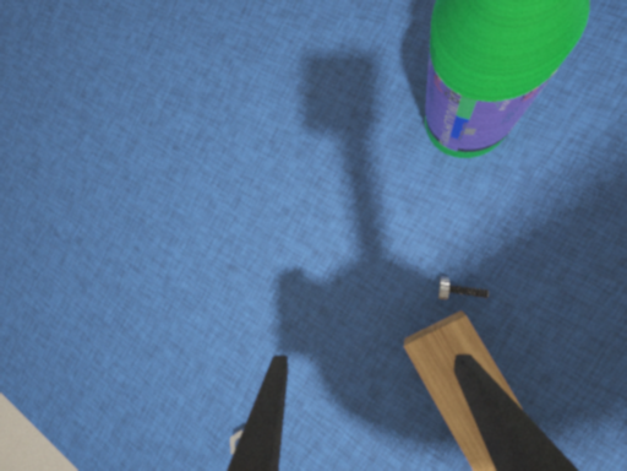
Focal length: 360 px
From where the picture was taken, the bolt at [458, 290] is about 22.7 centimeters away.
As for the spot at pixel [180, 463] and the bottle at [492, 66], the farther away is the spot at pixel [180, 463].
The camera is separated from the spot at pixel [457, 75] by 14.1 centimeters.
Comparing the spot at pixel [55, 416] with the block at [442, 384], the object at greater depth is the spot at pixel [55, 416].
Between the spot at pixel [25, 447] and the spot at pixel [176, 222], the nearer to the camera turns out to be the spot at pixel [176, 222].
